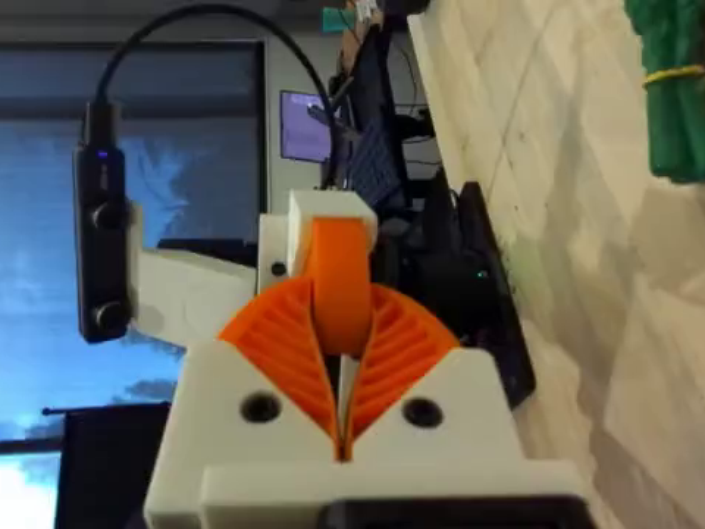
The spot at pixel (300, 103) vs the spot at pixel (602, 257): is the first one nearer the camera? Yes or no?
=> no
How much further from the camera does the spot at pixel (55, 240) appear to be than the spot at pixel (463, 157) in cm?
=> The gap is 157.2 centimeters.
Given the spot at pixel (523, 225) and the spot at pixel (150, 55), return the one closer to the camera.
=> The spot at pixel (523, 225), by the look of it.
